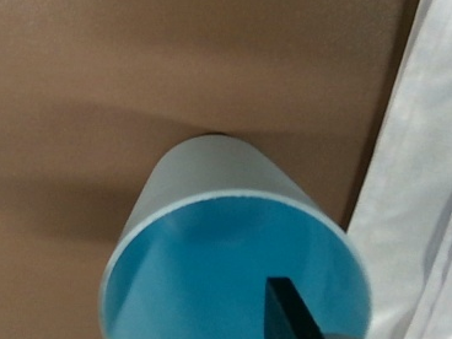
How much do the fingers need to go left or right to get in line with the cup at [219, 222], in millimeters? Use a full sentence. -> The side-to-side move that centers the gripper on the cup at [219, 222] is 39 mm to the right.
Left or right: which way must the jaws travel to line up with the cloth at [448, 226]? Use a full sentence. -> The cloth at [448, 226] lies to the gripper's right.
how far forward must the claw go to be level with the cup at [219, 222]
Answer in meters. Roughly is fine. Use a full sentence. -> The fingertips would draw even with the cup at [219, 222] after a forward move of 0.05 m.
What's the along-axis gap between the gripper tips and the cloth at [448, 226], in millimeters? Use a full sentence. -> In the gripper's forward direction, the gap from the tips to the cloth at [448, 226] measures 47 mm.
